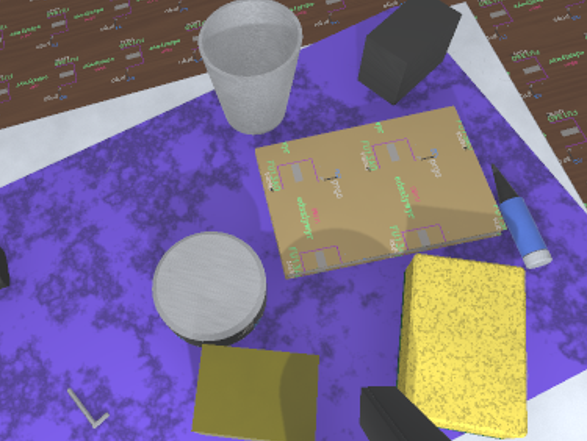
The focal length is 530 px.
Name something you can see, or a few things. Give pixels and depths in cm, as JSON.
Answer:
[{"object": "can", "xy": [210, 288], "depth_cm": 37.7}, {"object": "book", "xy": [376, 193], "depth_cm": 43.8}, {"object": "hex key", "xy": [85, 412], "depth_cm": 36.7}, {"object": "block", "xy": [257, 394], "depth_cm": 32.9}, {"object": "sponge", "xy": [465, 344], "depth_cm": 36.5}]

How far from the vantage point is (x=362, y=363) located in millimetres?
393

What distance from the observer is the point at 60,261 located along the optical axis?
1.376ft

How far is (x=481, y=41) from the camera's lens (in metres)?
0.519

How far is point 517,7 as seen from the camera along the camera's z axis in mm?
1410

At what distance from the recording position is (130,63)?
4.372ft

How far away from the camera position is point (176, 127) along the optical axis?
477 millimetres
